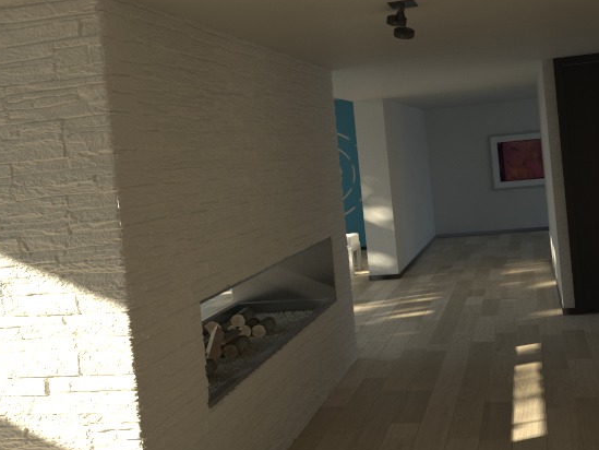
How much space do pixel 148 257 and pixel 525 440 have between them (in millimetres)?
2225

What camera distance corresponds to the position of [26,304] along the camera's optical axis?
304cm

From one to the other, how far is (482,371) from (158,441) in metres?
3.23

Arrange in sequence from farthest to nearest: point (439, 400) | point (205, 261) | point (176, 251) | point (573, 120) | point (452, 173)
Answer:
point (452, 173)
point (573, 120)
point (439, 400)
point (205, 261)
point (176, 251)

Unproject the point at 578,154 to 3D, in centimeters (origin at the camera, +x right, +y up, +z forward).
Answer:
(211, 54, 747)

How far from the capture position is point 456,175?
14809 millimetres

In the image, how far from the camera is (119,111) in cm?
302

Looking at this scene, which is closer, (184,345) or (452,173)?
(184,345)

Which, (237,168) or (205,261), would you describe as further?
(237,168)

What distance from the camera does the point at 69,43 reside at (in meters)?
2.93

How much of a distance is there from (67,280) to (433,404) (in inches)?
110

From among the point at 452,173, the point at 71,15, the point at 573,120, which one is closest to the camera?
the point at 71,15

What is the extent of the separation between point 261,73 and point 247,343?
138 cm

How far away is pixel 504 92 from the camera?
11.8 metres

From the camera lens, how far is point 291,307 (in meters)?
6.17

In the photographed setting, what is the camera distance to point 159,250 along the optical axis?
3.23 m

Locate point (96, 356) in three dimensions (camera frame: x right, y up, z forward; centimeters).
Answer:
(-63, -41, 300)

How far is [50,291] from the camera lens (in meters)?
3.02

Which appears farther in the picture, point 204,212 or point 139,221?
point 204,212

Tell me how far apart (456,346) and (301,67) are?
7.66ft

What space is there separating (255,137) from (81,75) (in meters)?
1.66

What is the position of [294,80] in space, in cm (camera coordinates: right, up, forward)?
(-3, 81, 541)

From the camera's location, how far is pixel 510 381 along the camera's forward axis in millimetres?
5643
